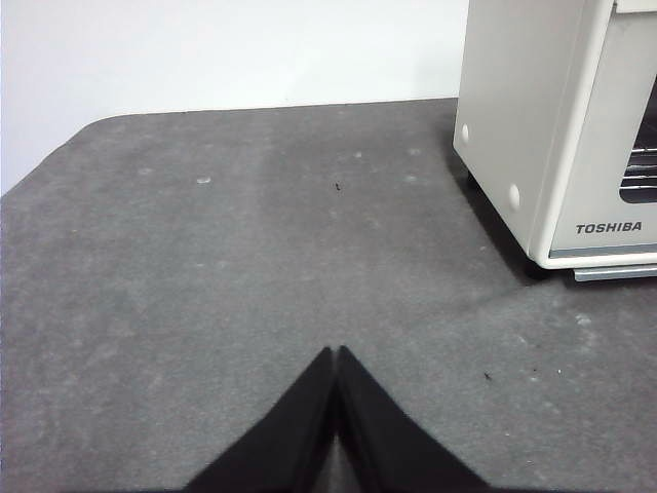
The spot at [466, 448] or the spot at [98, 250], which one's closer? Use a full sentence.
From the camera's viewpoint, the closer of the spot at [98, 250] and the spot at [466, 448] is the spot at [466, 448].
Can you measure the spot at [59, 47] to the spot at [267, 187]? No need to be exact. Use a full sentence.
Measured point to point, the spot at [59, 47] and the spot at [267, 187] are 40 centimeters apart.
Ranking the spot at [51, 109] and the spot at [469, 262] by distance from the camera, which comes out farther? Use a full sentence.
Of the two, the spot at [51, 109] and the spot at [469, 262], the farther is the spot at [51, 109].
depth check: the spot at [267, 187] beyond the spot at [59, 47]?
No
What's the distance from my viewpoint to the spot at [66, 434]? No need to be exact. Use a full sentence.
The estimated depth of the spot at [66, 434] from the camera is 24 centimeters.
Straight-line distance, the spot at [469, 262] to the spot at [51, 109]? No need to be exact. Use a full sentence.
Measured point to point, the spot at [469, 262] and the spot at [51, 109] are 63 centimeters apart.
